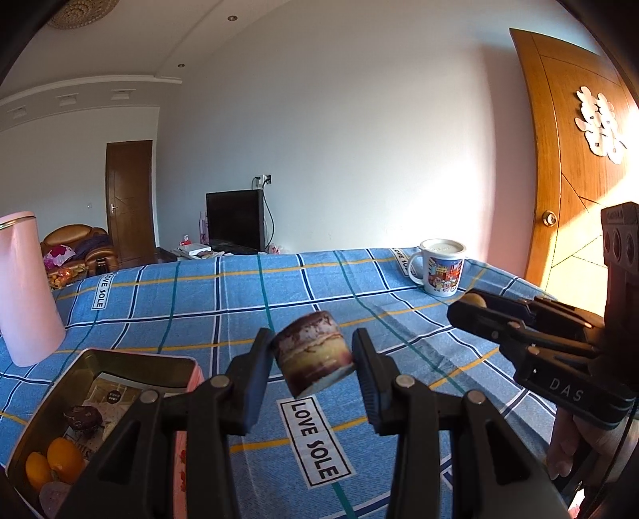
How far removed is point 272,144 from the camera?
1.601m

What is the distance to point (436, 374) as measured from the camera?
0.229 metres

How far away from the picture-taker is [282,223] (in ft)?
5.652

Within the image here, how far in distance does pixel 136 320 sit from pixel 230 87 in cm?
240.6

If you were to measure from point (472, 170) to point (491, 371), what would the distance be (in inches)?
40.84

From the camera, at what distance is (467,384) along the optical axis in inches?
8.08

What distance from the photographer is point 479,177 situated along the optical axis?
87.6cm

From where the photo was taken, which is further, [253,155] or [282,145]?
[253,155]

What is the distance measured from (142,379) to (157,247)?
4.507 meters

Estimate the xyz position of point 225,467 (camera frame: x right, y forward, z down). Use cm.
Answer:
(-2.2, 4.4, 4.9)

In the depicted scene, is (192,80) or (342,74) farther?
(192,80)

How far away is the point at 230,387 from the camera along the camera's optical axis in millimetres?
76

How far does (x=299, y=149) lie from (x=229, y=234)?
0.885m

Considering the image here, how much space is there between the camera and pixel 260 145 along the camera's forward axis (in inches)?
65.98

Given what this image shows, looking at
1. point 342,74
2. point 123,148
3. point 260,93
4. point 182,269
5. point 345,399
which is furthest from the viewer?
point 123,148

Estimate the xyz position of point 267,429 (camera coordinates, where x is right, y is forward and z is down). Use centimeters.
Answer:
(-3.8, 17.3, 13.1)

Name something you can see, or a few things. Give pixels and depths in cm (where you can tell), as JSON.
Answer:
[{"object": "blue checked cloth", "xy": [248, 288], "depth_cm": 40.4}, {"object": "open metal tin", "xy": [100, 359]}, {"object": "cartoon mug", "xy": [441, 266], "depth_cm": 41.3}, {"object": "pink kettle", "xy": [26, 288]}]

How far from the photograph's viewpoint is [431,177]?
1030mm
